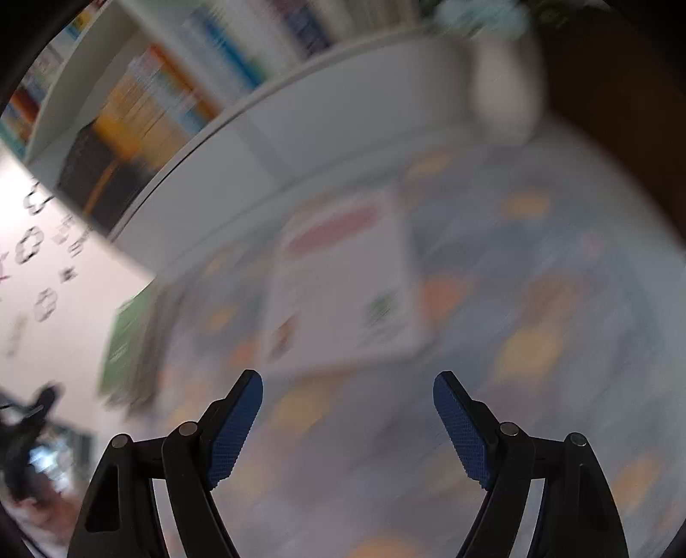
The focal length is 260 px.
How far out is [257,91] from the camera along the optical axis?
28.5 centimetres

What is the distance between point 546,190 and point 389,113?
268mm

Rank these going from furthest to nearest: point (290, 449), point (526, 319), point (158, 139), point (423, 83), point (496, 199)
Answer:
point (158, 139) > point (423, 83) > point (496, 199) > point (290, 449) > point (526, 319)

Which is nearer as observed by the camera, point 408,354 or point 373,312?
point 408,354

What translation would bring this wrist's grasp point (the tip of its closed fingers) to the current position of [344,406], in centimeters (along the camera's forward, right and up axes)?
(7.1, -0.3, -4.5)

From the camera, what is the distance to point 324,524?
0.154 m

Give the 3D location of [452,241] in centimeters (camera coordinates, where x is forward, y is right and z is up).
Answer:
(22.9, 10.0, 5.9)

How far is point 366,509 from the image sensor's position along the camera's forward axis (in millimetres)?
151

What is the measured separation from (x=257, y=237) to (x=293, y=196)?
95mm

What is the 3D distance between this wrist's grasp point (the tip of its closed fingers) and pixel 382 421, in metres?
0.077

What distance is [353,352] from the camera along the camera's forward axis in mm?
220

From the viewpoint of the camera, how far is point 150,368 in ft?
1.022

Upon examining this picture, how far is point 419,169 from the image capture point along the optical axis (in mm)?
312

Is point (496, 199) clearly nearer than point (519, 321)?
No

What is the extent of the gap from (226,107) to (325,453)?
20.33 inches

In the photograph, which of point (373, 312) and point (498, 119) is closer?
point (373, 312)

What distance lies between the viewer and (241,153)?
1.213 feet

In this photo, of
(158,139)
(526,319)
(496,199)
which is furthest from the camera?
(158,139)

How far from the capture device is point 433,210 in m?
0.262

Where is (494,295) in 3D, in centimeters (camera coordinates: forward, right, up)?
(18.6, 11.8, 0.8)

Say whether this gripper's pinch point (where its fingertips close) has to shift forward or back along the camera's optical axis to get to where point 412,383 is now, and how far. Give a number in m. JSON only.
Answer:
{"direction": "forward", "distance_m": 0.057}

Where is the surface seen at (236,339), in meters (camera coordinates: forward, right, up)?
(0.292, -0.130, -0.041)

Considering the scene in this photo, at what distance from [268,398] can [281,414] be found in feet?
0.076

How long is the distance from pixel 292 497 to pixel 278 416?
76 mm

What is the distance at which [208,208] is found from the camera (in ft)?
1.472

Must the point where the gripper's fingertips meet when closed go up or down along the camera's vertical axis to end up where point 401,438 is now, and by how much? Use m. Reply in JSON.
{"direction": "down", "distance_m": 0.059}

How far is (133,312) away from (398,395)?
476 mm
